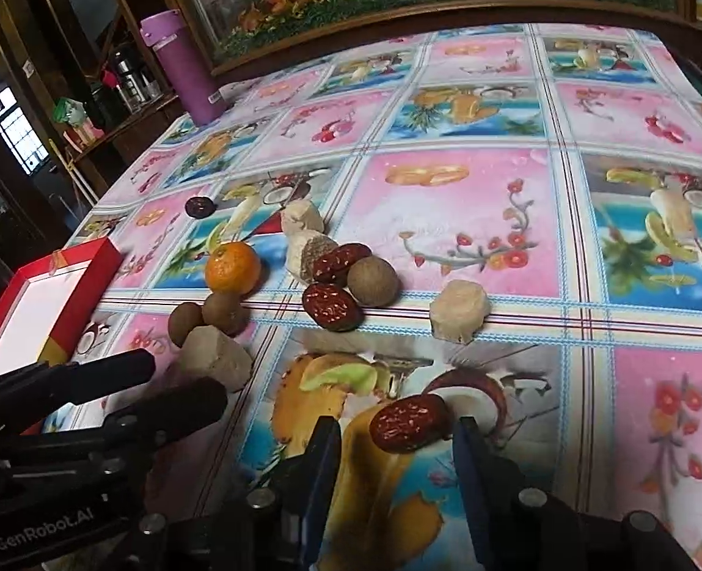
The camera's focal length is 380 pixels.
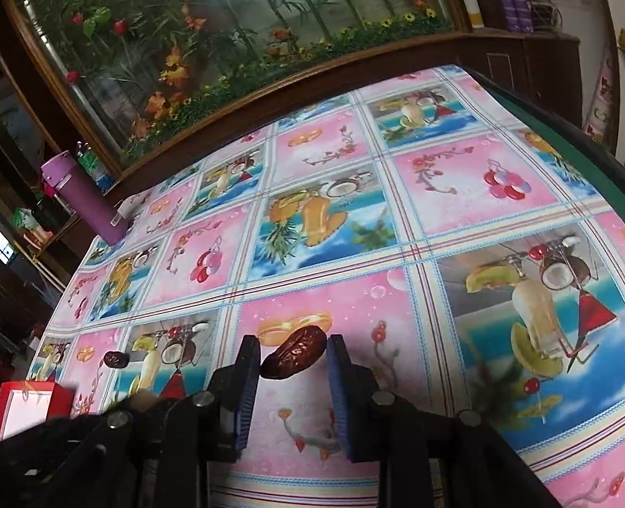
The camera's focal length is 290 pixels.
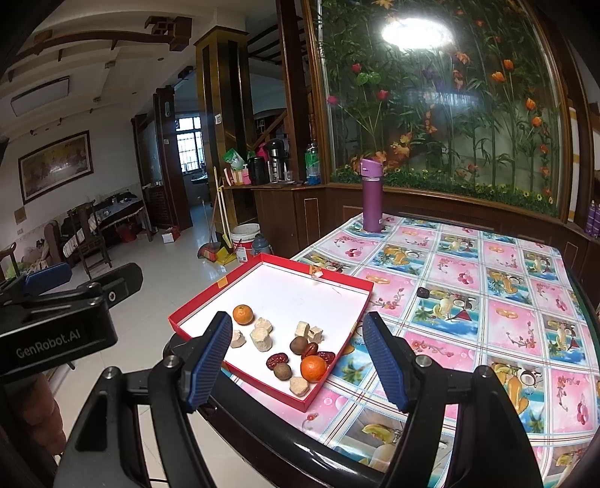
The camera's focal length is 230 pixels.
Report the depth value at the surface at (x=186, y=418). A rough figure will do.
About 2 in.
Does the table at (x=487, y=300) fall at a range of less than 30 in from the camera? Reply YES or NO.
YES.
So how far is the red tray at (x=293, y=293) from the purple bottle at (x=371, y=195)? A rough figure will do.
About 16 in.
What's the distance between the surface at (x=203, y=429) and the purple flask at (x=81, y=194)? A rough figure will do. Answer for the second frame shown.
About 21 in.
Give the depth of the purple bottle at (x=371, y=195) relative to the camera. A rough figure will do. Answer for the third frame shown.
About 25 in.
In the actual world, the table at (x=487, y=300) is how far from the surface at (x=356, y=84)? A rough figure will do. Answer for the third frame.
About 60 in.
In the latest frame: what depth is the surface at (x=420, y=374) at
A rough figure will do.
About 3 in.
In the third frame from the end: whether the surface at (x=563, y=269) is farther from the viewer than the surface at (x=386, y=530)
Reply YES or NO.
YES.
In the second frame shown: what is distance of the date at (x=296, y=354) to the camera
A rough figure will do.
About 4 in.
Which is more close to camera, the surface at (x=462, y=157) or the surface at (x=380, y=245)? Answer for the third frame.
The surface at (x=380, y=245).
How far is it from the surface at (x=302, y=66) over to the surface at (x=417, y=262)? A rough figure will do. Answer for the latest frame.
About 72 in.
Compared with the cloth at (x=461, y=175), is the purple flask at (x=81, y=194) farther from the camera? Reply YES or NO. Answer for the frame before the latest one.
YES.
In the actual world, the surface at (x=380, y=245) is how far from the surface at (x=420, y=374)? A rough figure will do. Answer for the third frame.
About 22 in.
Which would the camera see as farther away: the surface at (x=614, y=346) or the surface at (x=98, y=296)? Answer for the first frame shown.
The surface at (x=98, y=296).
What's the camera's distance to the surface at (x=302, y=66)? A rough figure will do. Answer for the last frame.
About 56 in.
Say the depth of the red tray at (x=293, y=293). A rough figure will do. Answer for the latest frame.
About 17 in.
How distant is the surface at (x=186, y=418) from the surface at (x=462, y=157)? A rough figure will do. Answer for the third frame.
About 63 in.
